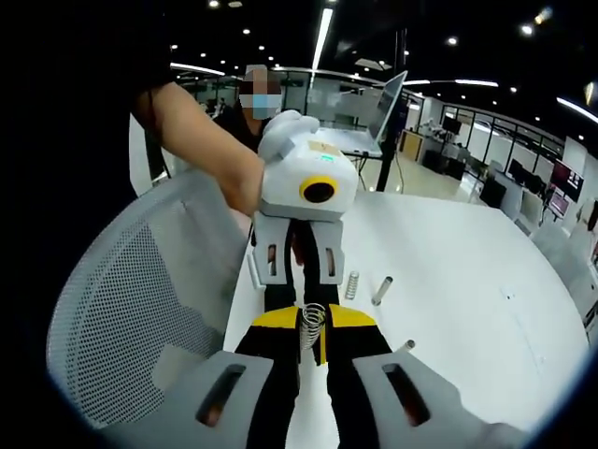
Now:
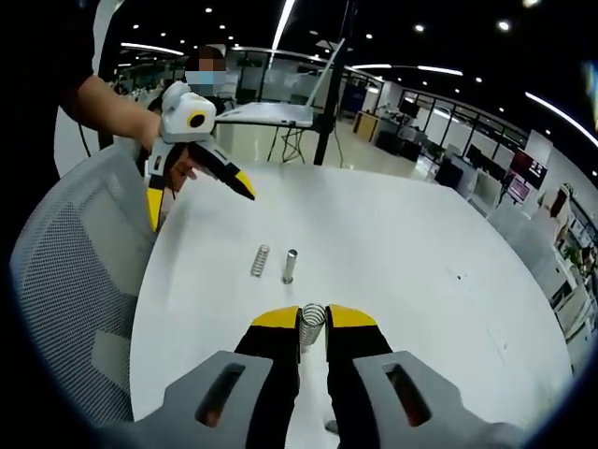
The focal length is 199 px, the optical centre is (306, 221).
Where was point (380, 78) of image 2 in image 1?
[420, 94]
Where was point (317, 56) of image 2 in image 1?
[357, 75]
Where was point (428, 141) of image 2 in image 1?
[471, 158]
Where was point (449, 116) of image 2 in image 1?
[490, 130]
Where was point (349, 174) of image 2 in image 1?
[412, 200]
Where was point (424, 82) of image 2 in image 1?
[463, 96]
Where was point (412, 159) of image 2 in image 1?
[457, 177]
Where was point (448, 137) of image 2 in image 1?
[490, 152]
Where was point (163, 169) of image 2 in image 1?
moved
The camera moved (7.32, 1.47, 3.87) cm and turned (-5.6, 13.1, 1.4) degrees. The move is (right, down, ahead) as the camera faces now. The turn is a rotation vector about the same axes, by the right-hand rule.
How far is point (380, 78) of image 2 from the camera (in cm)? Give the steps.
In image 1: (420, 94)
Lens distortion: too large to triangulate
Depth by eye: about 463.9 cm
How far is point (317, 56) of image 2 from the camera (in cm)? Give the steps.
In image 1: (357, 75)
Lens distortion: too large to triangulate
Depth by eye: about 398.9 cm
